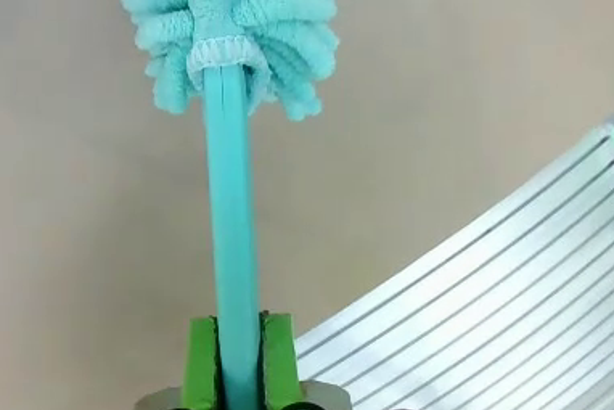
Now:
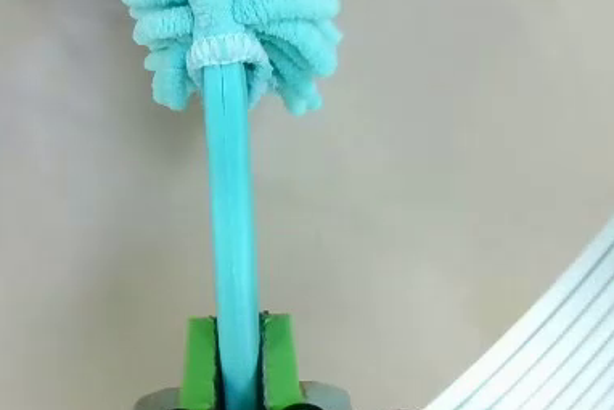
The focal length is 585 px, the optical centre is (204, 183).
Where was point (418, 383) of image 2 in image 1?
hidden
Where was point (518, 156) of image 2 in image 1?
[381, 140]
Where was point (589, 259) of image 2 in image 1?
[511, 231]
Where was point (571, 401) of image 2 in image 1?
[480, 363]
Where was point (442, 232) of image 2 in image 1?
[292, 202]
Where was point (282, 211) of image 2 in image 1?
[140, 171]
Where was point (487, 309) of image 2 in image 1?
[337, 275]
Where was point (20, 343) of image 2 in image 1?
out of view
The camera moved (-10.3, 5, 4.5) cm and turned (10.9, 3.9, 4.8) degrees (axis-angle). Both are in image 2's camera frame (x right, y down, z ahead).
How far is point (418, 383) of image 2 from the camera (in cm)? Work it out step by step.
In image 1: hidden, so can't triangulate
Depth ≈ 32.7 cm
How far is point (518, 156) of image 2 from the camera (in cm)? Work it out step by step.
In image 1: (381, 140)
Lens distortion: too large to triangulate
Depth ≈ 32.2 cm
